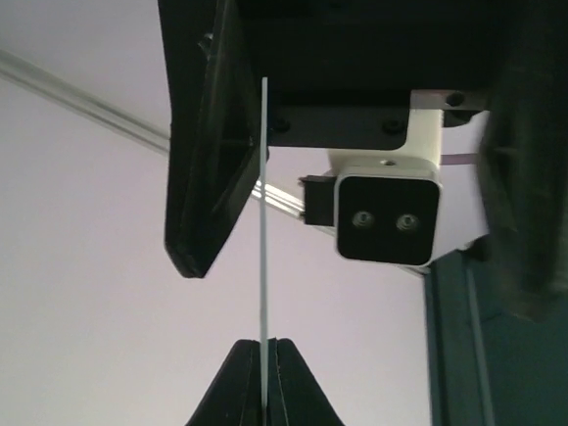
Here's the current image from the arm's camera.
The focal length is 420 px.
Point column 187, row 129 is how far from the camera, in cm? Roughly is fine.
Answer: About 10 cm from the camera.
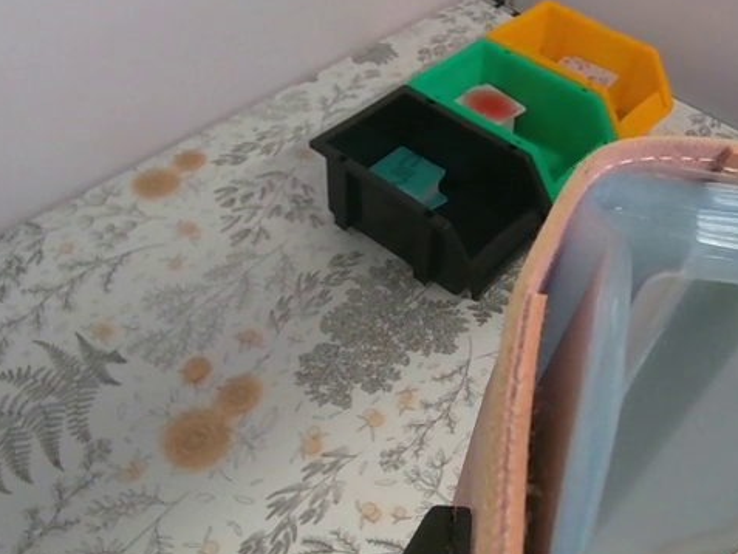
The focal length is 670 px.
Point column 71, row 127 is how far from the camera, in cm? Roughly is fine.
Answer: About 60 cm from the camera.
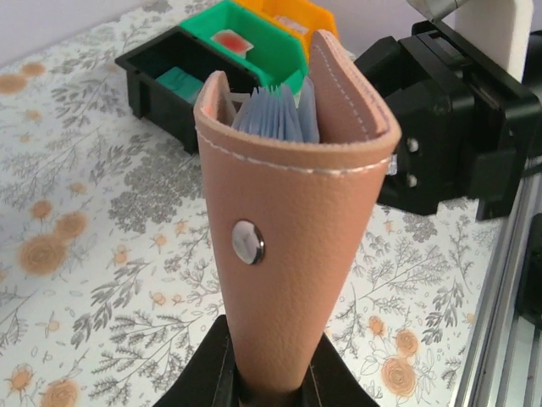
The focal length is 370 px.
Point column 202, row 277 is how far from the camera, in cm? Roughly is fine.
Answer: About 41 cm from the camera.
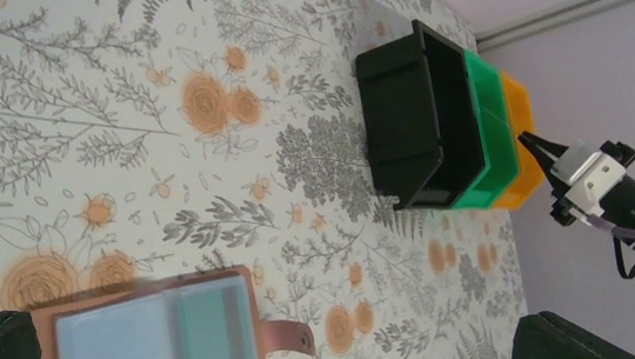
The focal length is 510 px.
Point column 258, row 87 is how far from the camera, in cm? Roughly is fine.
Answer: About 41 cm from the camera.
